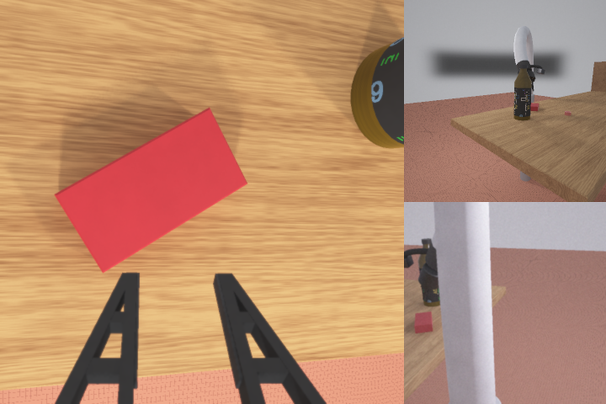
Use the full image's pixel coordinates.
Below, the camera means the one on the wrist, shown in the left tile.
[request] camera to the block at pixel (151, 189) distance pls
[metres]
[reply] about 0.151 m
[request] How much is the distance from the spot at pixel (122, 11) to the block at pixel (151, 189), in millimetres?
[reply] about 98 mm
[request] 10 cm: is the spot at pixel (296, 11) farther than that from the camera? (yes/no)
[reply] yes
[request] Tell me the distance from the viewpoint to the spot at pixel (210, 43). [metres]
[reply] about 0.181 m
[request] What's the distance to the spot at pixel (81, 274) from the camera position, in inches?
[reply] about 6.4 in
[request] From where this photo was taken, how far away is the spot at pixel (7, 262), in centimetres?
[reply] about 14.8 cm
